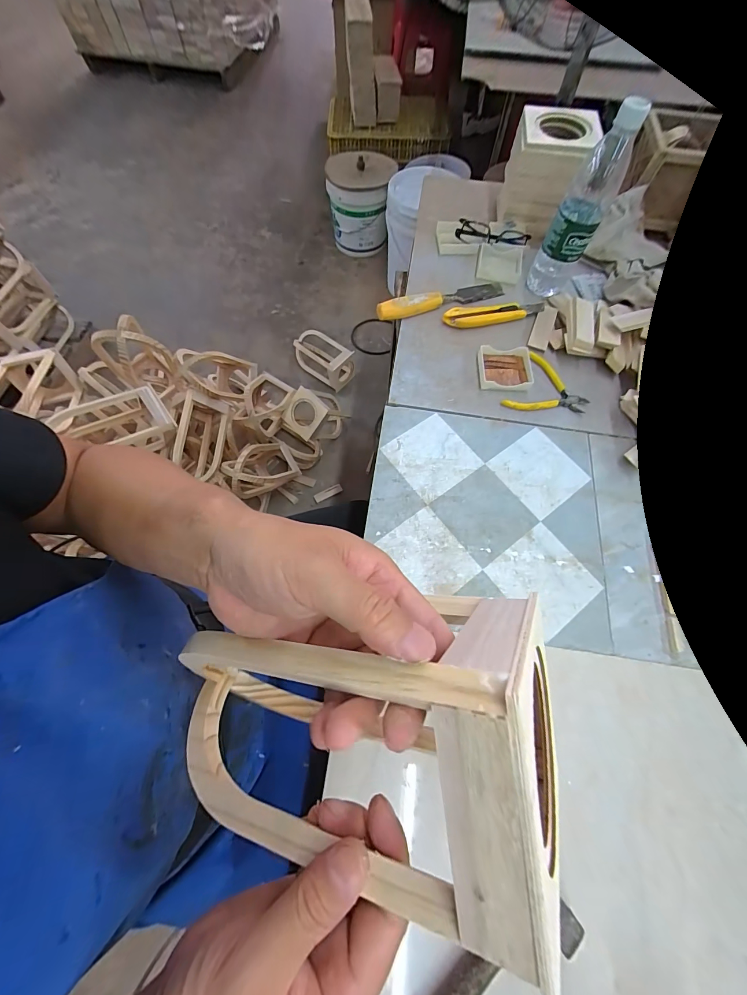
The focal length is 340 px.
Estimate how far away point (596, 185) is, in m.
0.482
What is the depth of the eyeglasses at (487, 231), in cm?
63.6
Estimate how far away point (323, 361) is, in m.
1.337
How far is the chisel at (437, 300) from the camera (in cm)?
57.6
